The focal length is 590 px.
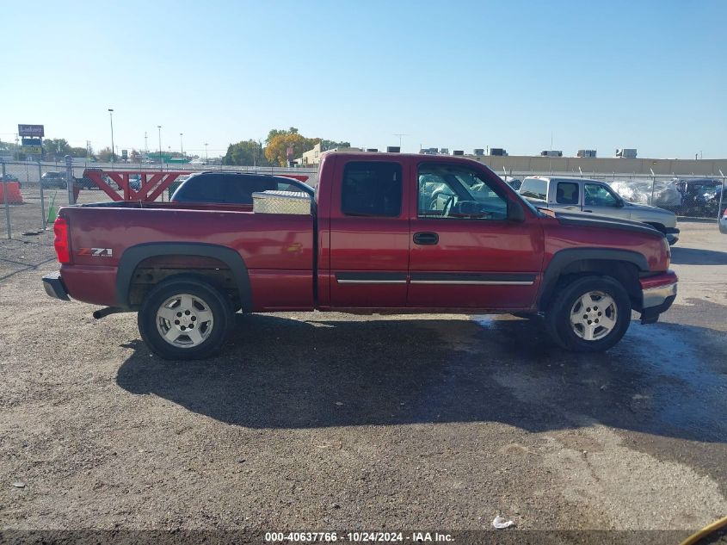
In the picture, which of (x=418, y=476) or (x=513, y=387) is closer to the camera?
(x=418, y=476)

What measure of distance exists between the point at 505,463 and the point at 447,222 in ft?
8.22

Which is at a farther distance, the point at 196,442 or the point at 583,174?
the point at 583,174

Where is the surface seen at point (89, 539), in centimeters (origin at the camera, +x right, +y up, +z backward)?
(-140, -136, -300)

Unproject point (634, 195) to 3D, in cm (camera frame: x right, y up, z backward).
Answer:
(1112, 318, -2423)

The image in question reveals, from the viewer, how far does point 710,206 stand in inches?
1016

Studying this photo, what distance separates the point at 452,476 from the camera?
3.64 m

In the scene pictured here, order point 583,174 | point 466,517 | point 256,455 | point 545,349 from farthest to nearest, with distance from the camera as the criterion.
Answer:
point 583,174
point 545,349
point 256,455
point 466,517

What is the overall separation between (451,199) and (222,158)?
46400 mm

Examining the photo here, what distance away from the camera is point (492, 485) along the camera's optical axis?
3553 mm

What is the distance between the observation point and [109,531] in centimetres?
306

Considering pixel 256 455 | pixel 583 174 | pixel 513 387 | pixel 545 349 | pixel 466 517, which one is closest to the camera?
pixel 466 517

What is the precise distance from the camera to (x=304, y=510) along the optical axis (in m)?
3.26

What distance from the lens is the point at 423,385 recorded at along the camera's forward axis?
16.7ft

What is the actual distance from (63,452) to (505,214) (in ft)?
13.8

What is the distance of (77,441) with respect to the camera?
4.04m

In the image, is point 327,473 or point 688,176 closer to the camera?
point 327,473

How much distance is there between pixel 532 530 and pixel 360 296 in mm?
2984

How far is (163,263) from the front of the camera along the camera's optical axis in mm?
5547

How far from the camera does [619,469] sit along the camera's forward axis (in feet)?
12.3

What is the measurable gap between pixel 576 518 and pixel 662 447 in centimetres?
123

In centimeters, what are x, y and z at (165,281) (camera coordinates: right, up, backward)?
(-185, -9, -553)

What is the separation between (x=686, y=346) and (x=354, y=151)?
13.8 feet
